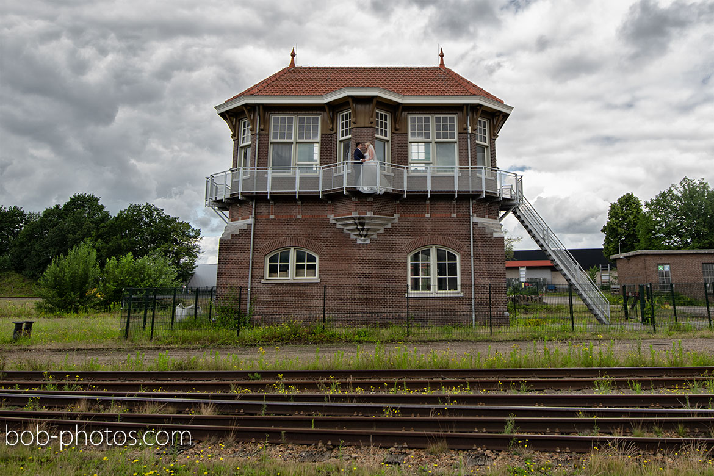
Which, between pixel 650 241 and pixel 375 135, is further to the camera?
pixel 650 241

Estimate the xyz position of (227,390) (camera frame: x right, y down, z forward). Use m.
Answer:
(-2.58, 3.05, 8.53)

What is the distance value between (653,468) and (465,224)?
13.2 m

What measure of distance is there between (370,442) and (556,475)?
229 centimetres

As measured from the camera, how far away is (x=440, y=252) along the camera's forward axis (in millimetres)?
17719

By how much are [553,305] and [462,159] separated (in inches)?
283

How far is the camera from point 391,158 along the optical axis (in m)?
18.1

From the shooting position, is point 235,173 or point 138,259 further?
point 138,259

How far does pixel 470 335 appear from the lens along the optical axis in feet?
48.6

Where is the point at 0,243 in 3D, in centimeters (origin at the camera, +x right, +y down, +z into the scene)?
(-5490, 80, 6575)

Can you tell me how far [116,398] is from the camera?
7219 mm

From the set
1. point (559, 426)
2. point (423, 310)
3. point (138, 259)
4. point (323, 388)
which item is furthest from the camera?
point (138, 259)

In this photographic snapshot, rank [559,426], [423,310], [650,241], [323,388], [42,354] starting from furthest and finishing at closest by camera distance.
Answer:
[650,241], [423,310], [42,354], [323,388], [559,426]

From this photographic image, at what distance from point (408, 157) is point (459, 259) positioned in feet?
15.7

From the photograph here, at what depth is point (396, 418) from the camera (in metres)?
6.20

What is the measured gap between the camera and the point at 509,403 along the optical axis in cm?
745

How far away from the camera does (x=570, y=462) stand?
5.25m

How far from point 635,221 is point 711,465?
203 ft

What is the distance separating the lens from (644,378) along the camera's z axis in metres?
8.97

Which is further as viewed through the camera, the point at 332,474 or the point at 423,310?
the point at 423,310

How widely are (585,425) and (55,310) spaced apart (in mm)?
31705

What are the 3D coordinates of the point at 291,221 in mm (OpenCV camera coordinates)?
(-2721, -696, 17719)

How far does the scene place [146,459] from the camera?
5.34 metres
